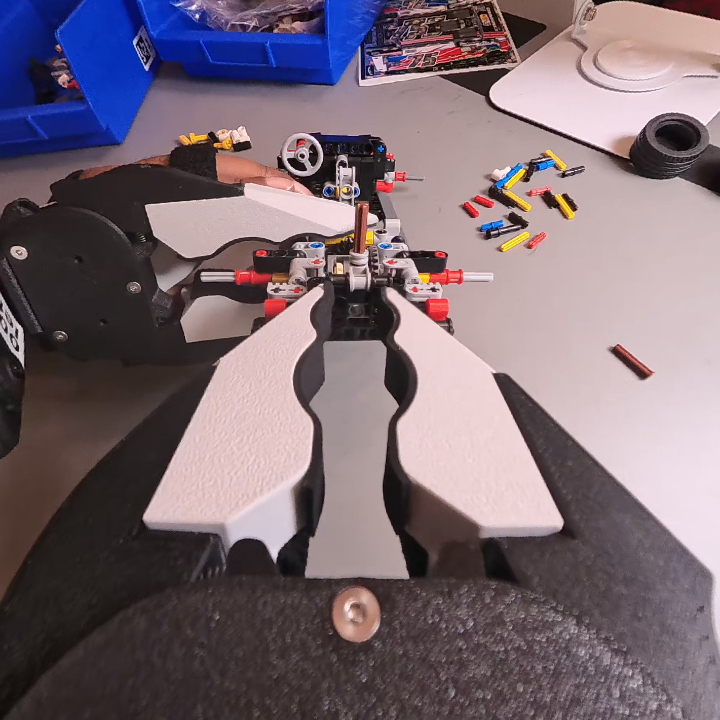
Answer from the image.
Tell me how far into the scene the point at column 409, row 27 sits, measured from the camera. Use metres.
0.439 metres
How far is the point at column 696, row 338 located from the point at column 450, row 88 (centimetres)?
30.7 centimetres
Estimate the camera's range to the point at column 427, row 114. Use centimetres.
36.3 centimetres
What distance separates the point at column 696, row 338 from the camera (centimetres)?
23.9 centimetres
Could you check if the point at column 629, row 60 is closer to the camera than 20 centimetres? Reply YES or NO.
NO
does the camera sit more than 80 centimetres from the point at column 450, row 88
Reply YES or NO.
NO
